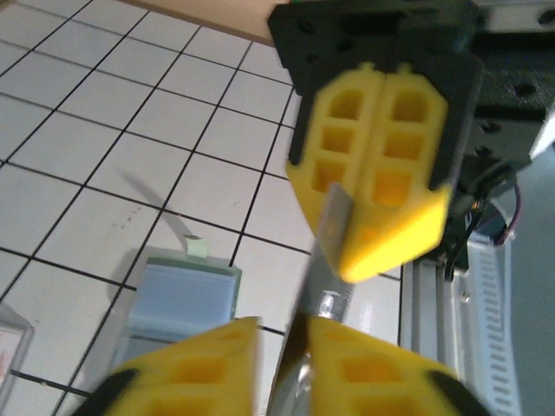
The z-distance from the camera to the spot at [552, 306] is 42.8 centimetres.
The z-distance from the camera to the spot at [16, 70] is 49.5 centimetres.
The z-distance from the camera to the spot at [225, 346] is 7.4 centimetres.
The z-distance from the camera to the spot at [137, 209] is 40.6 centimetres.
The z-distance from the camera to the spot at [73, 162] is 42.6 centimetres.
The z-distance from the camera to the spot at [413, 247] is 10.7 centimetres.
